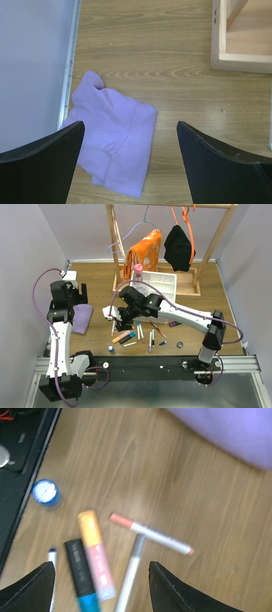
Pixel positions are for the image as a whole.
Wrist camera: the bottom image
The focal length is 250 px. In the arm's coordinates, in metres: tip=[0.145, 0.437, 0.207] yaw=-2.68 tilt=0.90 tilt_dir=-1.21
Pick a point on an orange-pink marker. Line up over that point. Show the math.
Orange-pink marker: at (97, 554)
Spot straight below the gripper: (90, 553)
Gap right in the image ≈ 0.010 m
Gap up in the image ≈ 0.000 m
Image right, in the arm's axes = (cos(yaw), sin(yaw)) = (cos(-2.68), sin(-2.68)) = (-0.895, -0.445)
Image up, in the arm's axes = (-sin(yaw), cos(yaw)) = (0.445, -0.895)
Move = gap right × image right + gap up × image up = 0.010 × (-0.895, -0.445) + 0.000 × (0.445, -0.895) = (-0.009, -0.004) m
Target = tip + move = (0.145, 0.437) + (-0.009, -0.004) = (0.136, 0.433) m
Length of the move = √((-0.009)² + (-0.004)²) = 0.010 m
Lined up already (within 0.02 m)? 0.010 < 0.02, so yes
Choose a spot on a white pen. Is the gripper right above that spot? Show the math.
White pen: at (126, 579)
Spot straight below the gripper: (90, 553)
Gap right in the image ≈ 0.048 m
Gap up in the image ≈ -0.035 m
Image right, in the arm's axes = (cos(yaw), sin(yaw)) = (cos(-2.68), sin(-2.68)) = (-0.895, -0.445)
Image up, in the arm's axes = (-sin(yaw), cos(yaw)) = (0.445, -0.895)
Move = gap right × image right + gap up × image up = 0.048 × (-0.895, -0.445) + (-0.035) × (0.445, -0.895) = (-0.059, 0.010) m
Target = tip + move = (0.145, 0.437) + (-0.059, 0.010) = (0.086, 0.447) m
Length of the move = √((-0.059)² + 0.010²) = 0.060 m
Lined up (within 0.02 m)? 0.060 ≥ 0.02, so no
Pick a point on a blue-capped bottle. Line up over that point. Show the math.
Blue-capped bottle: at (45, 492)
Spot straight below the gripper: (90, 553)
Gap right in the image ≈ -0.048 m
Gap up in the image ≈ 0.069 m
Image right, in the arm's axes = (cos(yaw), sin(yaw)) = (cos(-2.68), sin(-2.68)) = (-0.895, -0.445)
Image up, in the arm's axes = (-sin(yaw), cos(yaw)) = (0.445, -0.895)
Move = gap right × image right + gap up × image up = -0.048 × (-0.895, -0.445) + 0.069 × (0.445, -0.895) = (0.074, -0.040) m
Target = tip + move = (0.145, 0.437) + (0.074, -0.040) = (0.219, 0.397) m
Length of the move = √(0.074² + (-0.040)²) = 0.084 m
Lined up already (within 0.02 m)? 0.084 ≥ 0.02, so no
